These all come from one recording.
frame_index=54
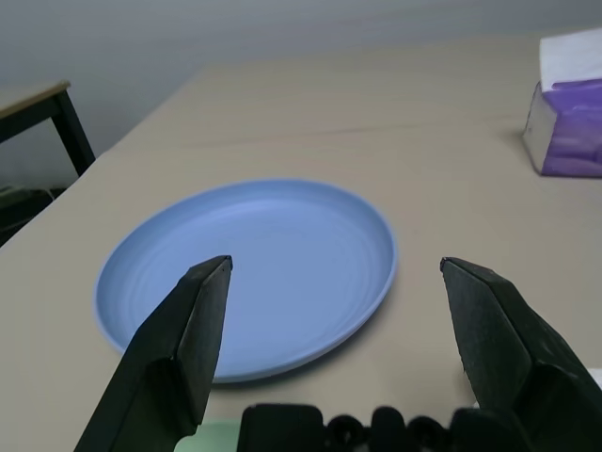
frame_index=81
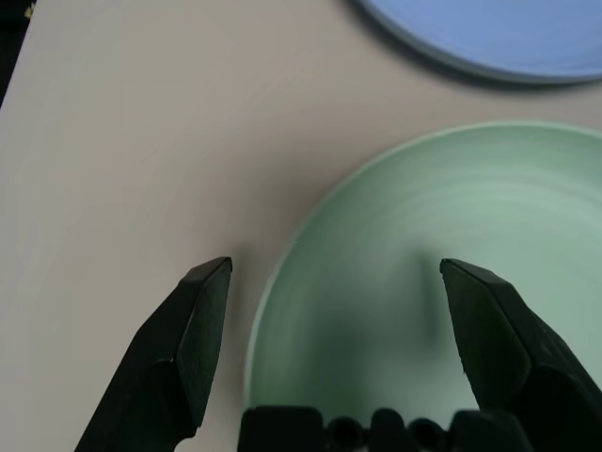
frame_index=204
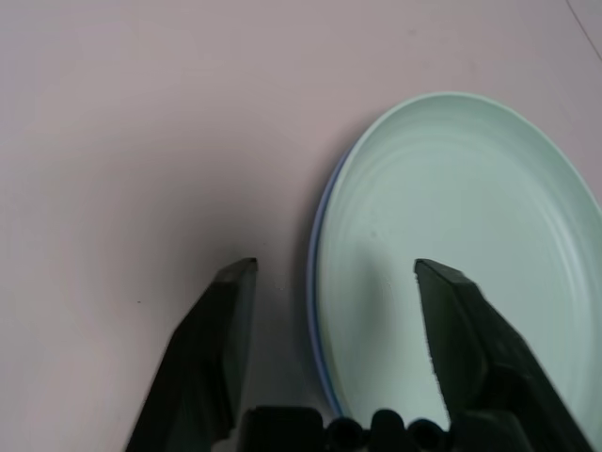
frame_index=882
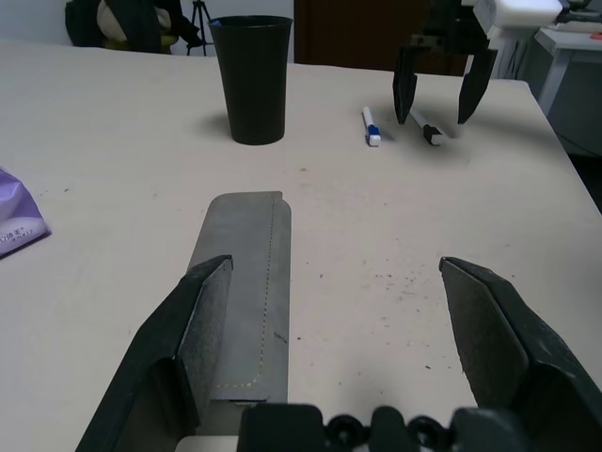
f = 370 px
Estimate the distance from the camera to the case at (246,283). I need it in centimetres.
Approx. 19.6 centimetres.
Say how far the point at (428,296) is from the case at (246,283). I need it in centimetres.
Approx. 10.8 centimetres.
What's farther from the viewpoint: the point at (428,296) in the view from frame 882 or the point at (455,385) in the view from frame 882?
The point at (428,296) in the view from frame 882.
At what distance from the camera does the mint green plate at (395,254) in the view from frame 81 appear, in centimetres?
Approx. 15.5 centimetres.
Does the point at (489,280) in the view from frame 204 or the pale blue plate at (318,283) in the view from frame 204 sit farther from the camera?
The point at (489,280) in the view from frame 204.
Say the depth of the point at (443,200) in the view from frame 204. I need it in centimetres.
Approx. 18.6 centimetres.
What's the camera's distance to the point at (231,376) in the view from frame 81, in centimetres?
Approx. 15.0 centimetres.
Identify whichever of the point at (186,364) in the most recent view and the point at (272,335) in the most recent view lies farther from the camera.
The point at (272,335) in the most recent view.
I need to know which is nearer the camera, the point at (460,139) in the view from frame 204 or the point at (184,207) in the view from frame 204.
The point at (184,207) in the view from frame 204.
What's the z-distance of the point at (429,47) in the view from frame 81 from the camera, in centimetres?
Approx. 16.1 centimetres.
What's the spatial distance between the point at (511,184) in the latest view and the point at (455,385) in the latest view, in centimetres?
Approx. 22.2 centimetres.
